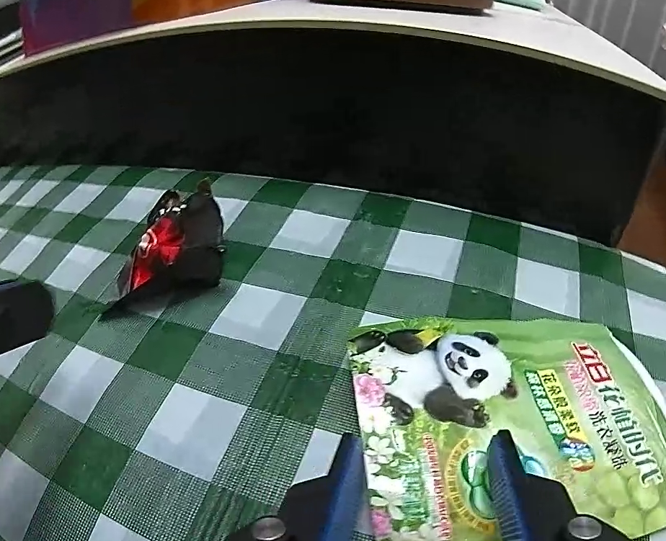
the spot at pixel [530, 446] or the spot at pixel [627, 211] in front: The spot at pixel [530, 446].
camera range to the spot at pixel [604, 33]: 58 inches.
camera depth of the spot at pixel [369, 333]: 6 inches.
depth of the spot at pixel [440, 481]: 4 inches.
